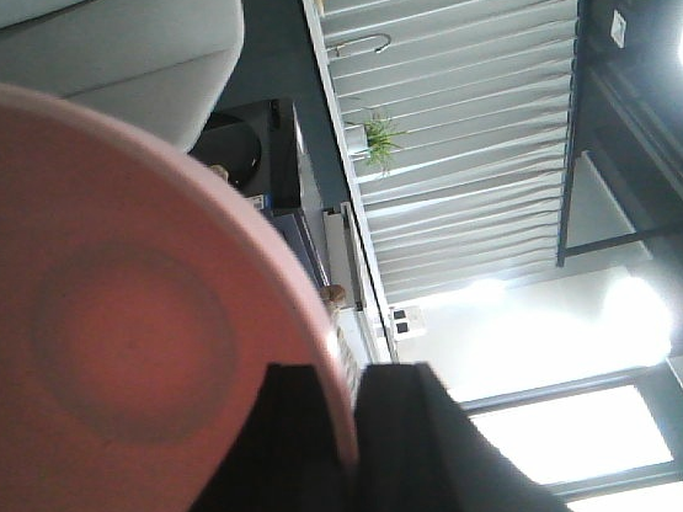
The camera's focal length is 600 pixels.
[INFO] the point at (x=287, y=476) depth value: 7.9 cm
[INFO] the point at (x=5, y=469)–the point at (x=220, y=0) distance: 93.0 cm
[INFO] the point at (x=220, y=0) depth value: 95.4 cm
[INFO] camera depth of the point at (x=5, y=469): 15.0 cm
[INFO] deeper object, the point at (x=121, y=19) vs the point at (x=266, y=427): the point at (x=121, y=19)
